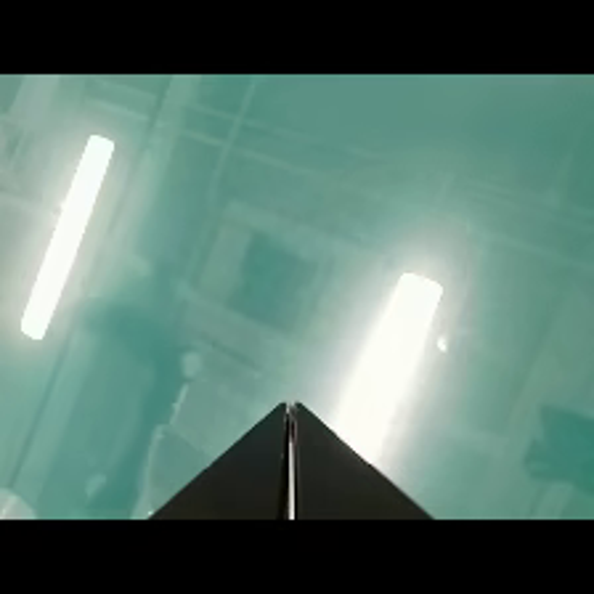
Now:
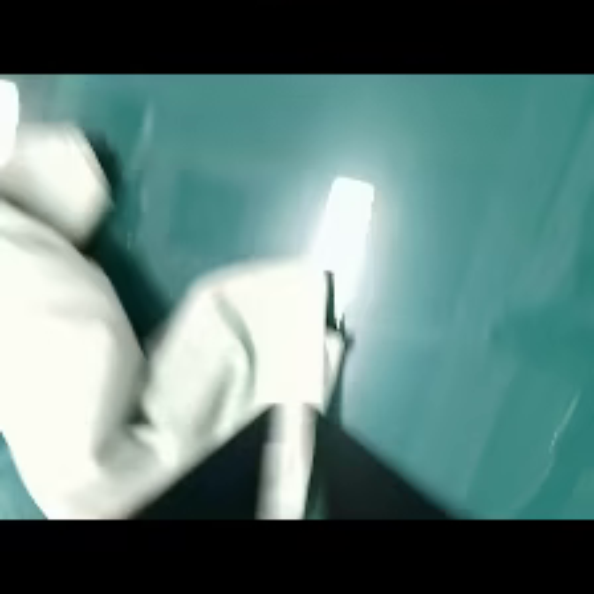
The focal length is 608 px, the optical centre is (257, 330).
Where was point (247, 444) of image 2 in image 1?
on the gripper
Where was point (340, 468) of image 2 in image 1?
on the gripper
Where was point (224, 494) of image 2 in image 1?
on the gripper
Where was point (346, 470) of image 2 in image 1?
on the gripper
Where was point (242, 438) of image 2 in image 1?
on the gripper
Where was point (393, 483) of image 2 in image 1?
on the gripper
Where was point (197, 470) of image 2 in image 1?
on the gripper
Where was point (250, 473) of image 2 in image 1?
on the gripper
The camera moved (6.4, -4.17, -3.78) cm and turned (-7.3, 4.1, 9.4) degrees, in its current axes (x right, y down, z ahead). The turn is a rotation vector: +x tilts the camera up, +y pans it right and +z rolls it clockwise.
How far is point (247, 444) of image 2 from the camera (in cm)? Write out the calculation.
Same point in image 1: it moves with the camera, so can't triangulate
Estimated depth: about 13.6 cm
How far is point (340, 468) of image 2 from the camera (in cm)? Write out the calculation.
Same point in image 1: it moves with the camera, so can't triangulate
Estimated depth: about 12.3 cm
